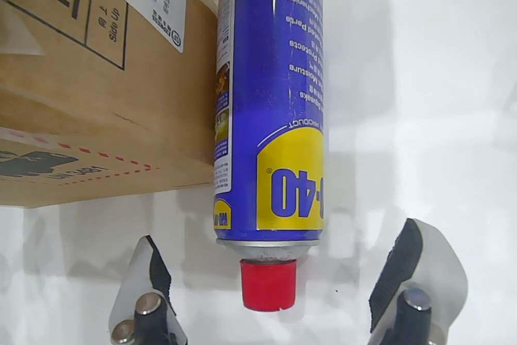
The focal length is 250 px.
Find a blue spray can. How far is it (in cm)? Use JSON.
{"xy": [269, 115], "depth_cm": 11.8}
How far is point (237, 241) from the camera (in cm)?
12.2
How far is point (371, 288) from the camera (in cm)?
16.8
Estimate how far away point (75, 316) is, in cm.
25.0
